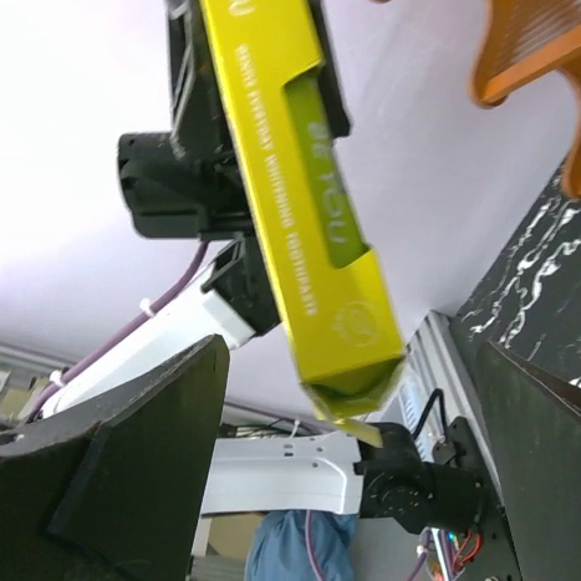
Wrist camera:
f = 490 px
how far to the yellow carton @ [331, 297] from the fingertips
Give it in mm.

21 mm

